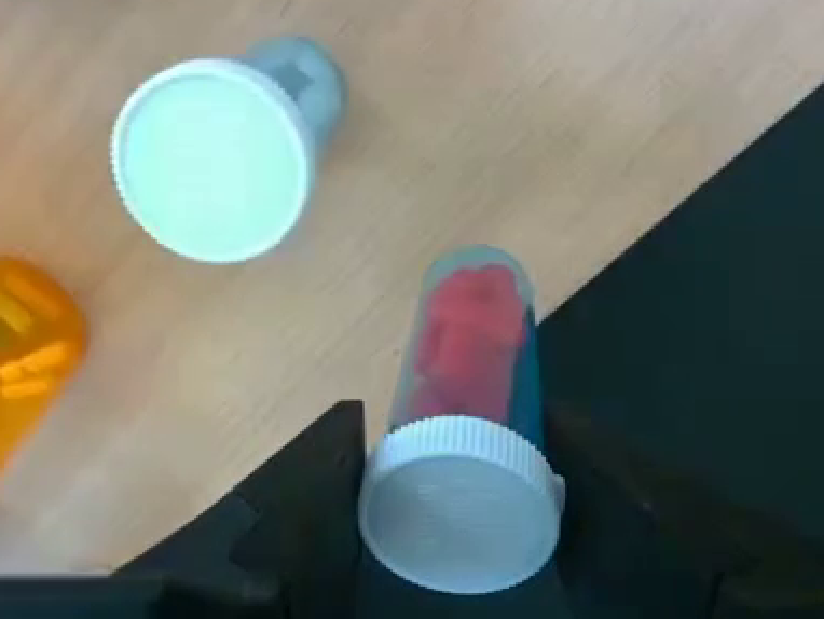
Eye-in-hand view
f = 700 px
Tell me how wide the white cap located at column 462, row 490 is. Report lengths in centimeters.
Around 2.5 centimeters
